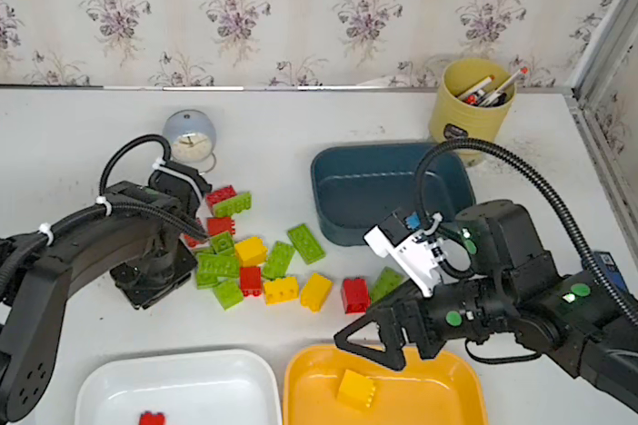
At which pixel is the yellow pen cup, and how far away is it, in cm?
(473, 95), 109.8 cm
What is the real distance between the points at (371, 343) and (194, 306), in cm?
25.6
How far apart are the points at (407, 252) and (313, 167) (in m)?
0.367
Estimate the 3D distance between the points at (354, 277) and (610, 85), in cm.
65.9
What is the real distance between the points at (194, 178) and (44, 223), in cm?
29.0
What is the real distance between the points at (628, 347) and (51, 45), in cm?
102.4
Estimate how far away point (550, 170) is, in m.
1.134
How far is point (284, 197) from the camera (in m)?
1.074
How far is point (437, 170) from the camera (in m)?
1.097
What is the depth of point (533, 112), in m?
1.230
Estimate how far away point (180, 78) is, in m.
1.266
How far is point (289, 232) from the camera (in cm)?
103.2
